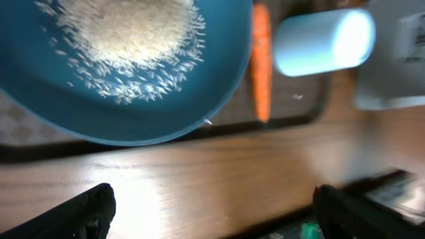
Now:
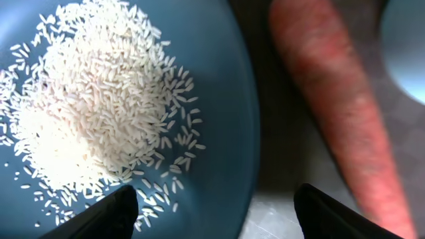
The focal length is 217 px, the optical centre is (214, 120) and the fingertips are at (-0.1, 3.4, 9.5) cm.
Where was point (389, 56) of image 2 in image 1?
[278, 46]
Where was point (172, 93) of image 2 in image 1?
[192, 27]
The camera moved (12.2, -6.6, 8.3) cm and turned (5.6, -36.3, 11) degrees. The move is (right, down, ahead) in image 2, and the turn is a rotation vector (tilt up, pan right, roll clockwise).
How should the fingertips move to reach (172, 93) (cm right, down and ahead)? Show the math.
Same point in image 1: (192, 27)
Lens distortion: small
Without the rotation = (192, 27) rotated by (-5.6, 36.3, -11) degrees = (320, 34)
Parallax in x = 320 - 172 = 148 px
Pixels from centre = 320 - 214 = 106 px
Depth = (focal length * move right - pixels from centre * move ahead) / parallax = (217 * 12.2 - 106 * 8.3) / 148 = (2647.4 - 879.8) / 148 = 1767.6 / 148 = 11.9 cm
Right of the camera = (x - centre x) * depth / focal length = (172 - 214) * 11.9 / 217 = -2.3 cm
Down from the camera = (y - centre y) * depth / focal length = (93 - 120) * 11.9 / 217 = -1.5 cm
Offset = (right, down, depth) - fingertips = (-2.3, -1.5, 11.9) - (-0.1, 3.4, 9.5) = (-2.2, -4.9, 2.4) cm
Between the fingers? no
